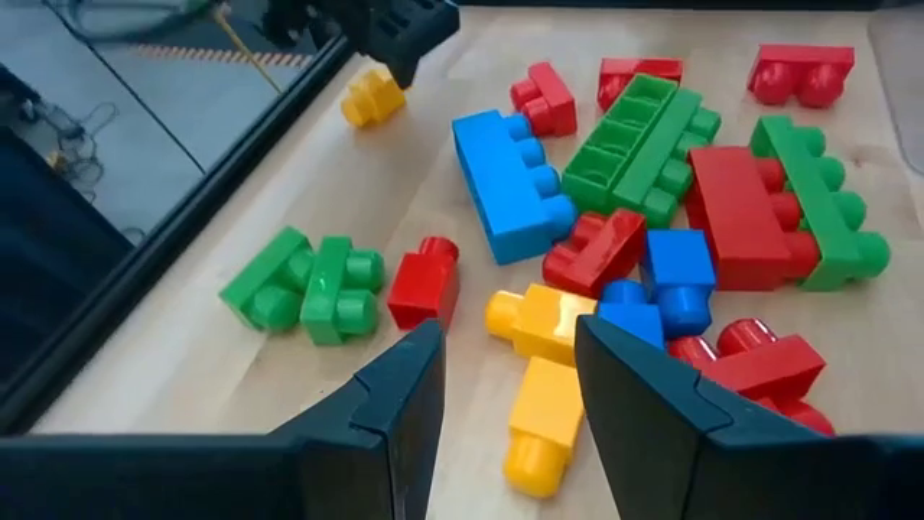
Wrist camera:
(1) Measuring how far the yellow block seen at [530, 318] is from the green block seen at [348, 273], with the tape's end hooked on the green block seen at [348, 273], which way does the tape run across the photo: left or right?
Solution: Right.
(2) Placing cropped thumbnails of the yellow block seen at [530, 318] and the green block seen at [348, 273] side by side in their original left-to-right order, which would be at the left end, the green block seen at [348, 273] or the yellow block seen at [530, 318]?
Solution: The green block.
